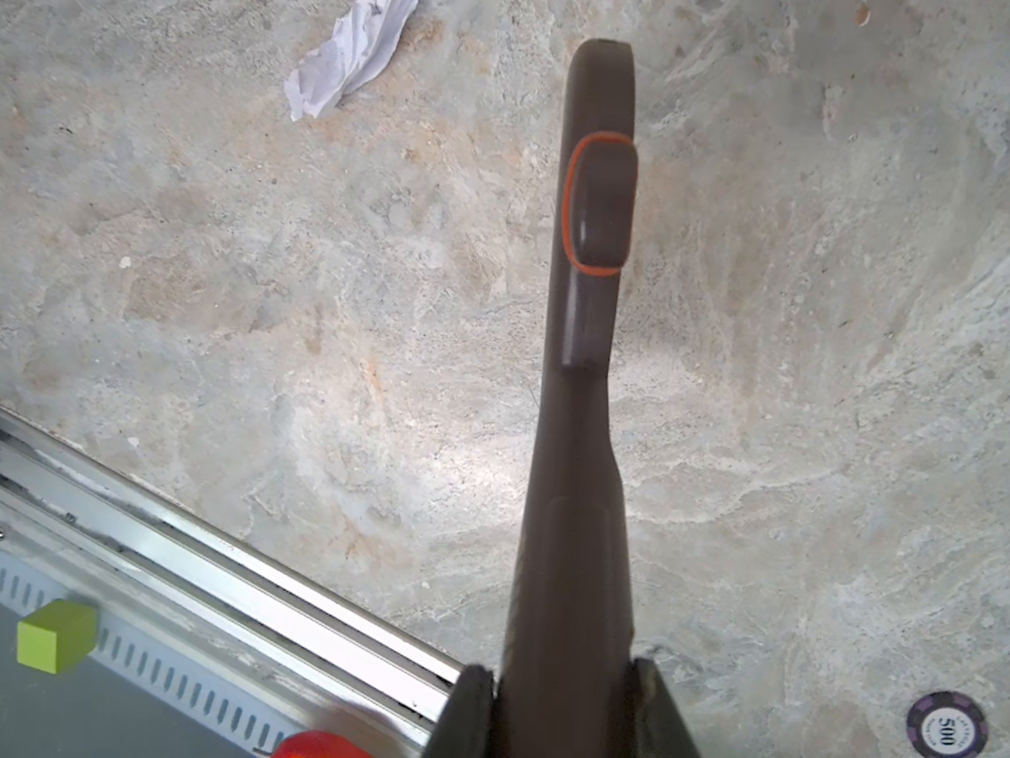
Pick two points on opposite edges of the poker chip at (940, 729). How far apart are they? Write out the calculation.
True size ≈ 4.0 cm
Endpoints: (910, 740), (983, 716)
Size in the image = √((983 − 910)² + (740 − 716)²) = 77 px
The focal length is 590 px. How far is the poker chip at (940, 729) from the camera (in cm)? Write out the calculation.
Depth = focal length × true size / size in the image = 590 × 4.0 / 77 = 30.6 cm
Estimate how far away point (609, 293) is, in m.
0.135
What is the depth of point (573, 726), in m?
0.076
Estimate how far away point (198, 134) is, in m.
0.361
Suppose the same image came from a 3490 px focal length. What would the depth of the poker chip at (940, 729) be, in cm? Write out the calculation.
Depth = focal length × true size / size in the image = 3490 × 4.0 / 77 = 181.3 cm
